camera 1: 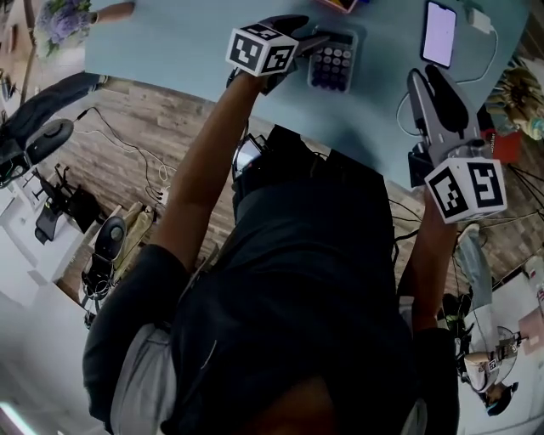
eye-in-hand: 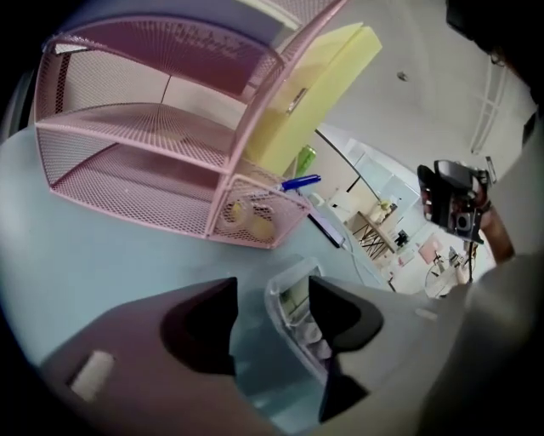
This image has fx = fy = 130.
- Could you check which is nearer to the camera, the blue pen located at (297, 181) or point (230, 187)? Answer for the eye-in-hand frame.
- point (230, 187)
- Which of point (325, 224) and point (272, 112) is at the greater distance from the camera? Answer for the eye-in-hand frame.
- point (325, 224)
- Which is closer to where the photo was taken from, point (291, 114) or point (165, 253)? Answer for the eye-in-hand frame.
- point (165, 253)
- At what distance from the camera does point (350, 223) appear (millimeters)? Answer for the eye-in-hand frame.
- 1477 millimetres
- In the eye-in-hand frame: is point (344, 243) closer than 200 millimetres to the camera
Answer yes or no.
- no
